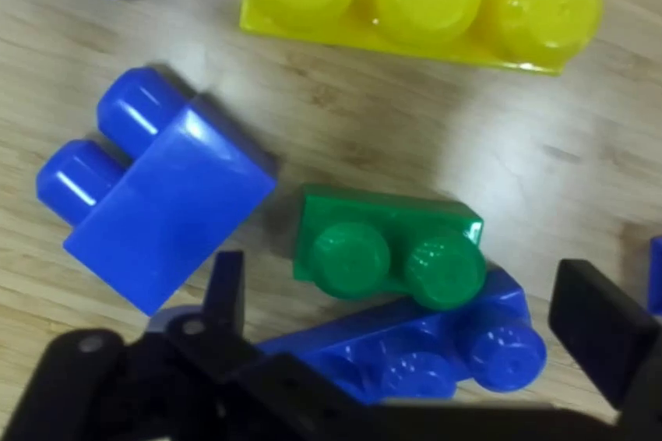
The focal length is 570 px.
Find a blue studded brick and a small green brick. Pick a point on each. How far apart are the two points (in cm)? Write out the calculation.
Blue studded brick: at (424, 352), depth ≈ 19.2 cm
Small green brick: at (386, 234), depth ≈ 19.1 cm
Difference across the image ≈ 4.2 cm
Depth difference = 19.2 - 19.1 = 0.1 cm
Distance = sqrt(difference across the image^2 + depth difference^2) = sqrt(4.2^2 + 0.1^2) = 4.2 cm
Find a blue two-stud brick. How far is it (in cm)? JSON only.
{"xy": [175, 210], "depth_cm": 17.7}
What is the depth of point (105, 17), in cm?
19.0
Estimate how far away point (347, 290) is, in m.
0.177
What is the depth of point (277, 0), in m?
0.137
